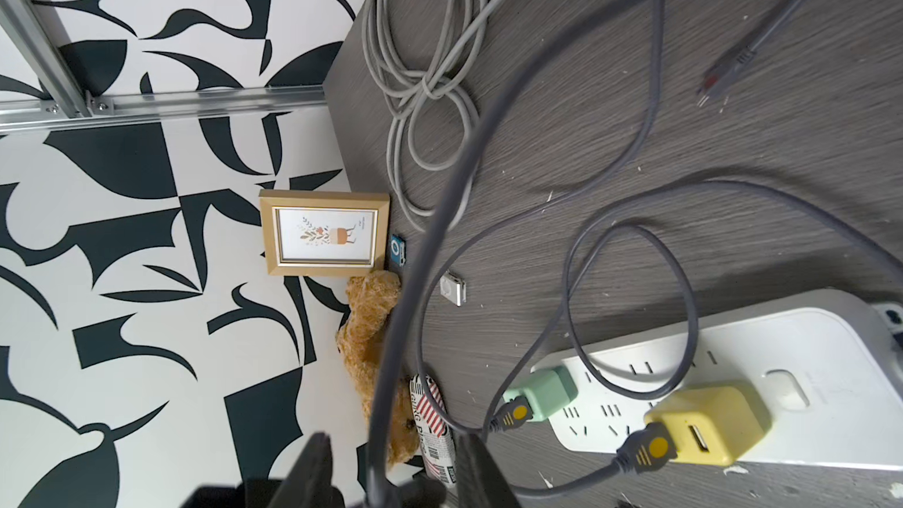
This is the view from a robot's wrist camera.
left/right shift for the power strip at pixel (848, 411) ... Right: 0.213 meters.
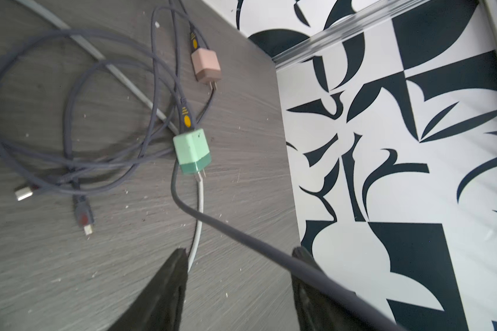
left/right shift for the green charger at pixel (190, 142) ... Left: 0.055 meters.
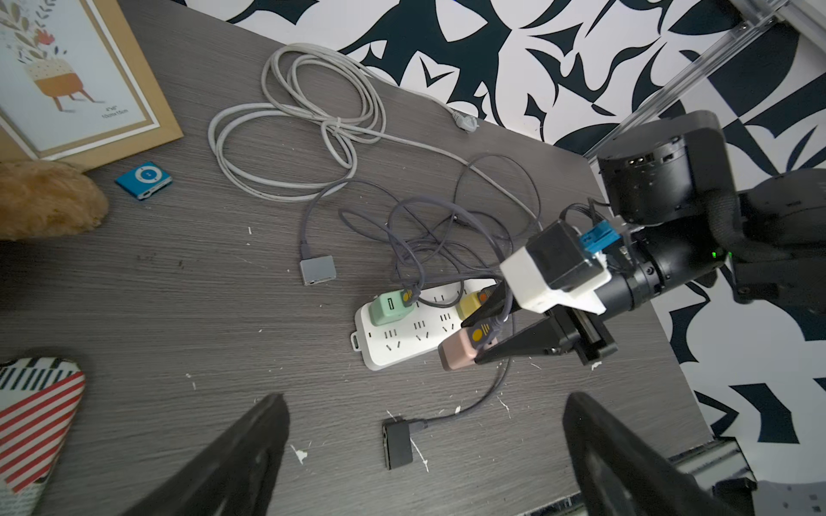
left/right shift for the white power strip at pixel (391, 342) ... Left: 0.035 meters.
